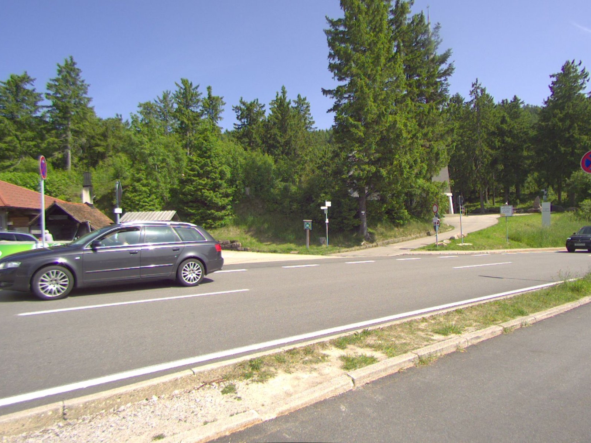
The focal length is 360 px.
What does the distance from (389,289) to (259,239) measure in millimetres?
20143

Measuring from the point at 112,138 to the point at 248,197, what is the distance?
45197mm

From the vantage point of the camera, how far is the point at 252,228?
2886 cm

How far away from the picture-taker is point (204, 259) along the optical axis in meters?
8.56

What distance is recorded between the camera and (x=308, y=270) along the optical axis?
10.9 m

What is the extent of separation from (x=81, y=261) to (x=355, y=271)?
6857 mm

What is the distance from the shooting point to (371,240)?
26.8 metres

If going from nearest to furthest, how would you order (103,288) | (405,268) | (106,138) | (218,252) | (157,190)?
1. (103,288)
2. (218,252)
3. (405,268)
4. (157,190)
5. (106,138)

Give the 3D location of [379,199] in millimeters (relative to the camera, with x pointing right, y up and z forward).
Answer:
(7312, 1826, 31650)

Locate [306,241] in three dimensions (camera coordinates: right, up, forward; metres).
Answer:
(0.76, -1.31, 24.51)

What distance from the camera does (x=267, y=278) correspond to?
9.14 metres

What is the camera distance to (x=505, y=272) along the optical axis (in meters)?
10.6

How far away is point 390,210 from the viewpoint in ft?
99.4

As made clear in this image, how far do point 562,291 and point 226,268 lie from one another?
24.0 feet

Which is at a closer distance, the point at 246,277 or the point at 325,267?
the point at 246,277

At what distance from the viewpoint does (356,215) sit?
28.0 metres

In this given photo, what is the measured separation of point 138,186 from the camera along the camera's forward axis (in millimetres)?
29517

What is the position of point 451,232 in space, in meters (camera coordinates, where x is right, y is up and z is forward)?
(13.05, -0.84, 30.32)

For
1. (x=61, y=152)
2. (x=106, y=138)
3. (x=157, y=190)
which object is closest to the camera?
(x=157, y=190)

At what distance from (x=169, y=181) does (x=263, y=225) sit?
1155 cm

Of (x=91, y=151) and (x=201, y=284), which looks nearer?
(x=201, y=284)

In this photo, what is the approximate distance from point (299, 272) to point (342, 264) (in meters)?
2.52

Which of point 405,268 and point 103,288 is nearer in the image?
point 103,288
